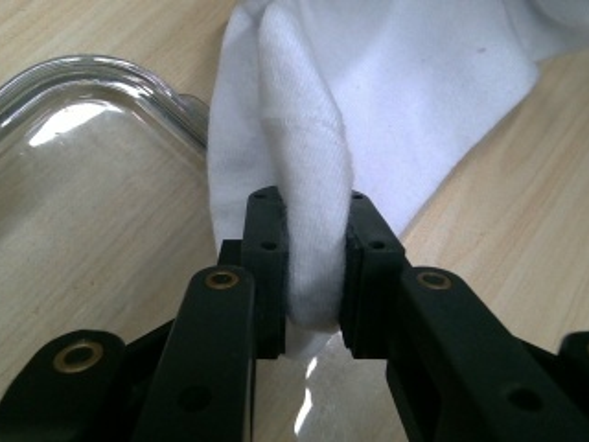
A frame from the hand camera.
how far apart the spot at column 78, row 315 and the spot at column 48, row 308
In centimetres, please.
0.8 centimetres.
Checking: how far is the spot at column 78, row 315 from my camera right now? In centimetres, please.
10.7 centimetres.
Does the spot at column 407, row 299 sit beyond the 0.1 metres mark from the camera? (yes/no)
No.
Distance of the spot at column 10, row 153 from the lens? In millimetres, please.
110 millimetres.
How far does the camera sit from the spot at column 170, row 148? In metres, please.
0.123 metres.
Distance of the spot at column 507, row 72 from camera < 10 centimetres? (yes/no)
No.
